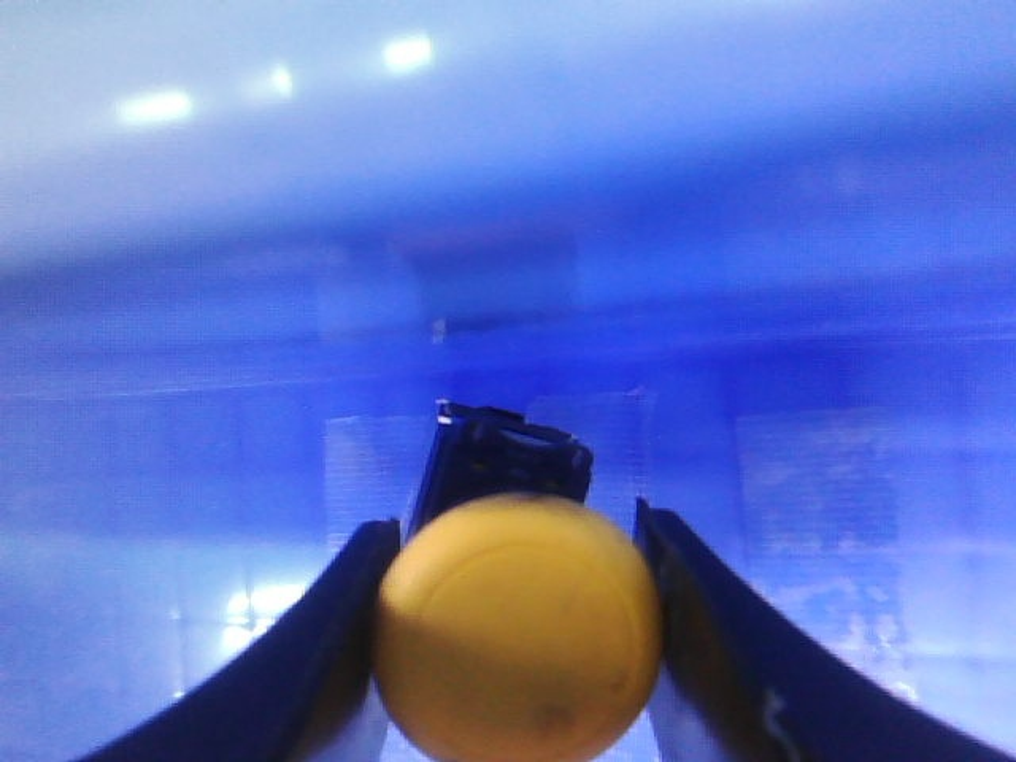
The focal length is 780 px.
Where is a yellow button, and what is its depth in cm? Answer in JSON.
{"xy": [519, 624], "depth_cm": 9.3}
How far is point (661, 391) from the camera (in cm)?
17.7
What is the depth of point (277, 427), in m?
0.210
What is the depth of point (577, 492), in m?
0.134
